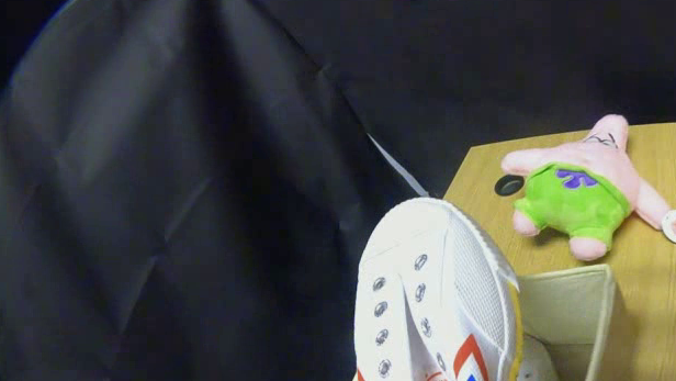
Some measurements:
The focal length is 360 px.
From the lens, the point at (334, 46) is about 88.3 cm away.
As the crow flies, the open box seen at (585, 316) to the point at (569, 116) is 58.0 cm.
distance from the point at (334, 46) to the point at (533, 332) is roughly 86.6 cm
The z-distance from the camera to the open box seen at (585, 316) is 23.2 cm.
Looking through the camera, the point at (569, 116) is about 63.8 cm away.
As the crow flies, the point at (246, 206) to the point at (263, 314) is 28.8 cm.
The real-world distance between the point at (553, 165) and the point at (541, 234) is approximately 14.2 cm.
